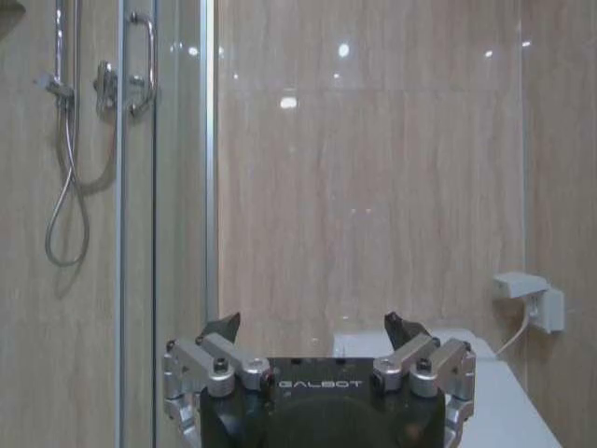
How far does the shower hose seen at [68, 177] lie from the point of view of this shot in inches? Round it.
36 inches
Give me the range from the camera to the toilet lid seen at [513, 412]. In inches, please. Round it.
26 inches
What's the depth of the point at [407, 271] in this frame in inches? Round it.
40 inches
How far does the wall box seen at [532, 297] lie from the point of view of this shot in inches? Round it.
37 inches
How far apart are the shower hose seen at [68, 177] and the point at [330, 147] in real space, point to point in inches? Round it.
33 inches
